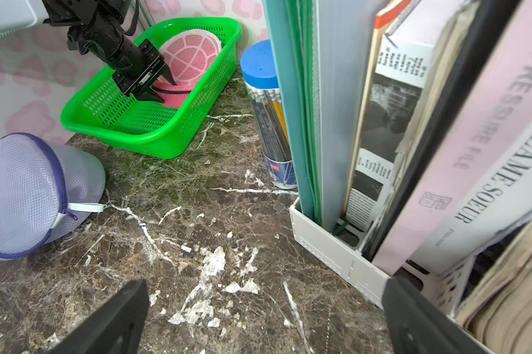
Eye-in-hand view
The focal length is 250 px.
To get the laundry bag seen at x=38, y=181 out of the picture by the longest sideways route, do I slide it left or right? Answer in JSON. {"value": "right"}
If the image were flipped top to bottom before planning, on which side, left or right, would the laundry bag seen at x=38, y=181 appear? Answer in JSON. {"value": "left"}
